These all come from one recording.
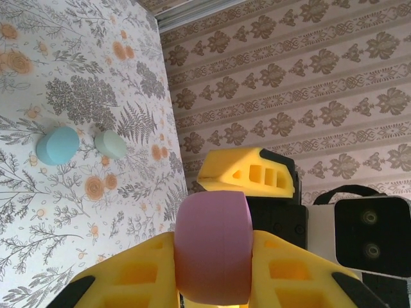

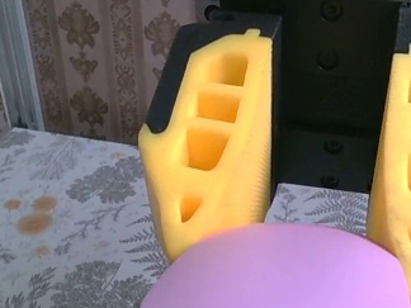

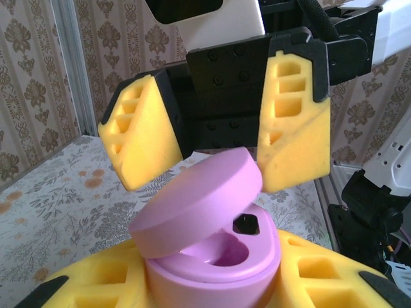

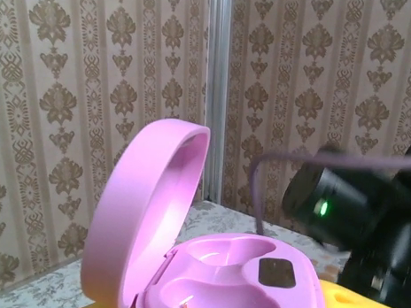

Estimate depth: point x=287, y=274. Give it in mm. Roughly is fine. 77 mm
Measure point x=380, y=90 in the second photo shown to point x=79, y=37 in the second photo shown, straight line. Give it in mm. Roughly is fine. 724 mm
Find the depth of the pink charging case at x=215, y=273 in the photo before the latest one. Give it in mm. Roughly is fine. 57 mm
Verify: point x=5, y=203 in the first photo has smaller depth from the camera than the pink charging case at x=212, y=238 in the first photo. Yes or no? no
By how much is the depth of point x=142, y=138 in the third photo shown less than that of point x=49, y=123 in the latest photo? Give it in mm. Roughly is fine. 499 mm
